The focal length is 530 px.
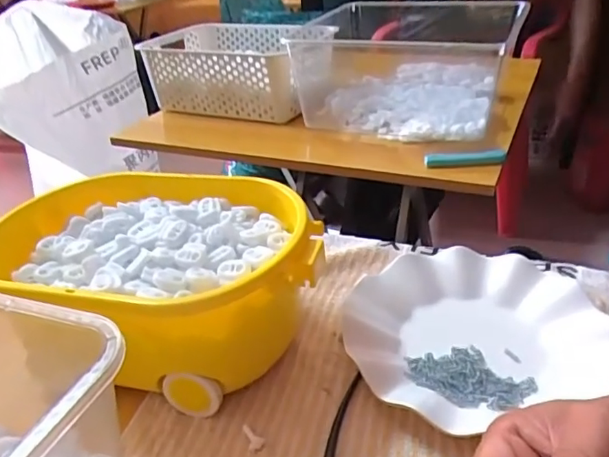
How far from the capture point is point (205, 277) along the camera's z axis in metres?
0.334

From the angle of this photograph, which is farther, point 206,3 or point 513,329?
point 206,3

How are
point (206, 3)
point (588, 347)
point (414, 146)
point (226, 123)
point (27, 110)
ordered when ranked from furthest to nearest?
point (206, 3)
point (27, 110)
point (226, 123)
point (414, 146)
point (588, 347)

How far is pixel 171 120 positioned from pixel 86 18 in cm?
55.4

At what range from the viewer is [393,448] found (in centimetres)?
32.6

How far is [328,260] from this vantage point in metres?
0.490

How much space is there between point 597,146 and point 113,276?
1.422m

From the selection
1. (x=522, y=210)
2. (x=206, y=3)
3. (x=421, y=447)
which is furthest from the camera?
(x=206, y=3)

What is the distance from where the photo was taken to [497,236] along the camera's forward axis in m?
1.516

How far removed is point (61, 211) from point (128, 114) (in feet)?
2.965

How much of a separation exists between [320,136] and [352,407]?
487mm

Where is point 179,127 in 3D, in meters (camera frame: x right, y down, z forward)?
(-0.204, -0.165, 0.864)

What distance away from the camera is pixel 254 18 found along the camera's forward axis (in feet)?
4.902

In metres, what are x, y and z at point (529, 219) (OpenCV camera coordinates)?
(0.634, -0.024, 1.494)

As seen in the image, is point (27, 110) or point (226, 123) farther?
point (27, 110)

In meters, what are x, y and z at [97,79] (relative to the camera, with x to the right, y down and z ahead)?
(-0.483, -0.347, 1.231)

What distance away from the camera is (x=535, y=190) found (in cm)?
147.6

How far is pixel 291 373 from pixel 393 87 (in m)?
0.664

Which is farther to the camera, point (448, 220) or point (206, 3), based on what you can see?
point (206, 3)

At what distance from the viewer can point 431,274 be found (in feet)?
1.463

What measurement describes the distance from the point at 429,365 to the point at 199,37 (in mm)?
836

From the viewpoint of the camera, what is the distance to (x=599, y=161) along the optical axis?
1.432 meters

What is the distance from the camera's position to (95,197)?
0.454m
